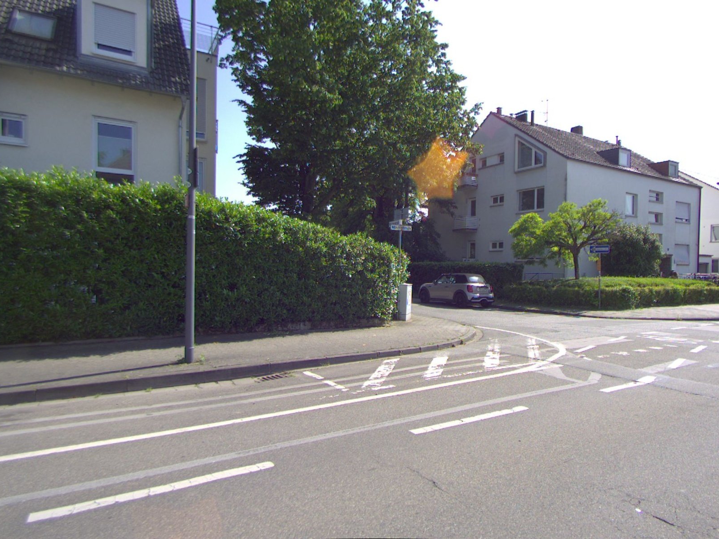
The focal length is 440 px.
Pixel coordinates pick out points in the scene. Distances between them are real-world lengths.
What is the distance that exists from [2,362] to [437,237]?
29.9 m

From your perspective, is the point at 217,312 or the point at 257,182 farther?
the point at 257,182

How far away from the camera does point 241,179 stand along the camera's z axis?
73.0 feet

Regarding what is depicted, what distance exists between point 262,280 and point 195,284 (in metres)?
1.38

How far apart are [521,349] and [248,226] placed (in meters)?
5.95

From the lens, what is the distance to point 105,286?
820cm

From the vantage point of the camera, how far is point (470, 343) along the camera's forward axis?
9.07 metres

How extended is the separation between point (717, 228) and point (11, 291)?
46.5 metres

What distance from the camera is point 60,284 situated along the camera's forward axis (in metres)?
7.88

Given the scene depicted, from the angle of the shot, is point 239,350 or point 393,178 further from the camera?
point 393,178

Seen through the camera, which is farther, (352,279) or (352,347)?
(352,279)

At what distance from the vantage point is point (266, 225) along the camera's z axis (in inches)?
373

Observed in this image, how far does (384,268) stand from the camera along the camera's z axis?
11.6 metres

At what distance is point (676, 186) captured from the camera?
30.7 metres

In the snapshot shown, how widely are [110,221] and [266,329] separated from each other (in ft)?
11.7

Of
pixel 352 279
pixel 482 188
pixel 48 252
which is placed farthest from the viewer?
pixel 482 188

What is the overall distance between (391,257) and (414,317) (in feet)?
6.67

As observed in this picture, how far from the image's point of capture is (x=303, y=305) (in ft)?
33.3

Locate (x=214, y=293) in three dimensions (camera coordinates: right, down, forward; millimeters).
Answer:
(-2934, 457, 9124)

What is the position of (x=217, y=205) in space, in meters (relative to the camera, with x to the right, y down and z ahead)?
(-2.85, -1.23, 9.04)

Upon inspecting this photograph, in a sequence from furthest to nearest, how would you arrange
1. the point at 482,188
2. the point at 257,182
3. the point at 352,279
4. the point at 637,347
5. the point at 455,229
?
the point at 455,229, the point at 482,188, the point at 257,182, the point at 352,279, the point at 637,347

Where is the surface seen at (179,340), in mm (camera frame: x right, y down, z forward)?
(-3400, 1302, 8577)

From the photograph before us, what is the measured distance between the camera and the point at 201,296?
30.5 feet
